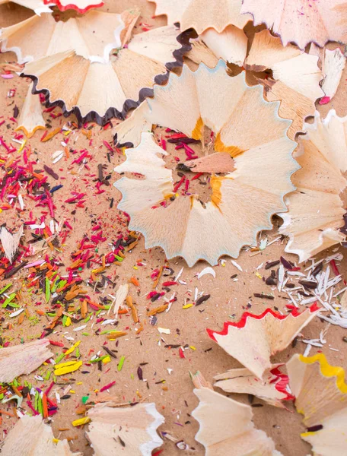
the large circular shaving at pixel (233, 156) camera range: 0.126 metres
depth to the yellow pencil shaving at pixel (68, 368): 0.117 metres
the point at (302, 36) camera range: 0.134 metres
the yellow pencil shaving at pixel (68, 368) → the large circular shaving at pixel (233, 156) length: 0.039 metres
